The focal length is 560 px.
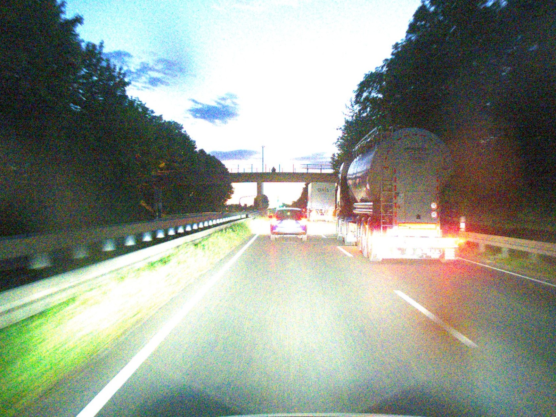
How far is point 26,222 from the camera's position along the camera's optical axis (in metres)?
36.6

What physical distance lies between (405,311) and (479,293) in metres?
2.42

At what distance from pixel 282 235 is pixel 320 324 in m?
17.3

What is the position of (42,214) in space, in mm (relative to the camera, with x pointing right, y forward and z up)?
(-17183, 41581, -401)

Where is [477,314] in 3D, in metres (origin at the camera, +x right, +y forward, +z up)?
(2.83, 7.89, -1.44)

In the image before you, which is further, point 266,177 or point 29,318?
point 266,177

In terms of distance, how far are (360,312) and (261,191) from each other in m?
67.4

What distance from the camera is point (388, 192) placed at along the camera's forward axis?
16403 mm

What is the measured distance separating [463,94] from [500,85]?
2026mm

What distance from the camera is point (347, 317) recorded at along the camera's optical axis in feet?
25.0

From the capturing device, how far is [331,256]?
17041mm

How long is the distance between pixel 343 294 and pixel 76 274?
461 cm

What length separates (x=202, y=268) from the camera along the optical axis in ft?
42.6

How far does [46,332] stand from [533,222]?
22179 mm

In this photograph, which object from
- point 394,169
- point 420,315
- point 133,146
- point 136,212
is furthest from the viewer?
point 136,212

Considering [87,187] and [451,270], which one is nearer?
[451,270]

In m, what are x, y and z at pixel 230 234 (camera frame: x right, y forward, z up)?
(-1.74, 20.82, -0.91)

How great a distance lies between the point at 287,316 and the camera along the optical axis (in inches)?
305

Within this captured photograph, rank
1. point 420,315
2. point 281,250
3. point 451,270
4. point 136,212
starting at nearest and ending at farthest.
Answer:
point 420,315, point 451,270, point 281,250, point 136,212

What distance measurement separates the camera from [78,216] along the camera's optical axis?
151 ft

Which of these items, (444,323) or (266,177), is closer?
(444,323)

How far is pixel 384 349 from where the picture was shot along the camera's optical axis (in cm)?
598

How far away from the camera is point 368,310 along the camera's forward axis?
824 centimetres
